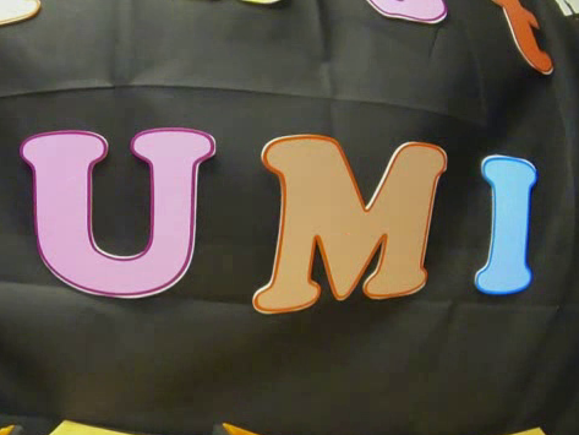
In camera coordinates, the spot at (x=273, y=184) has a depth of 0.502 meters.
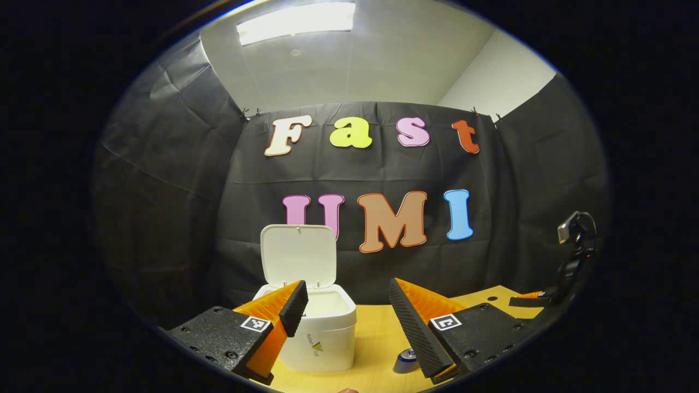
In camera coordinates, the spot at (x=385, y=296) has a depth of 0.677 meters.
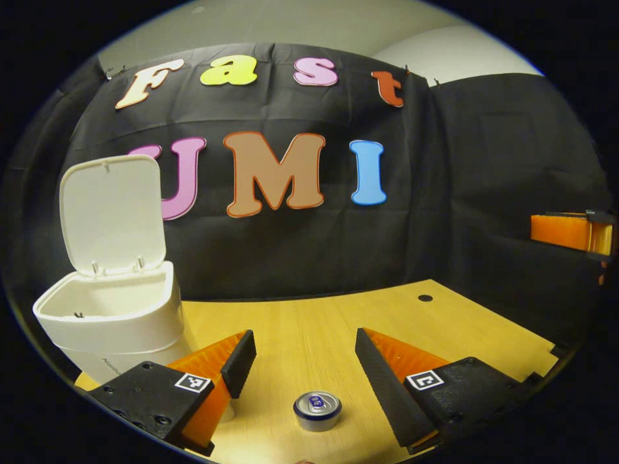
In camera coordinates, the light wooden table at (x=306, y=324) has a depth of 0.493 meters.
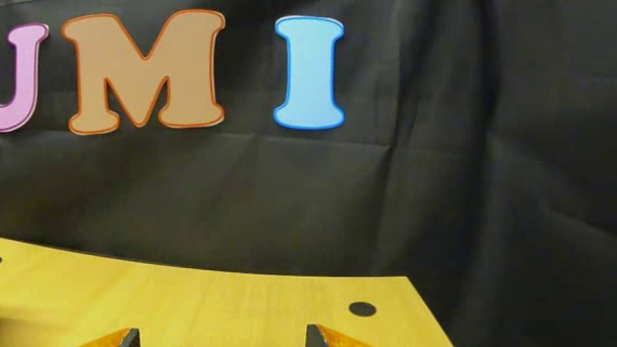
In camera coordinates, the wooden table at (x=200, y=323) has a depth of 0.528 meters.
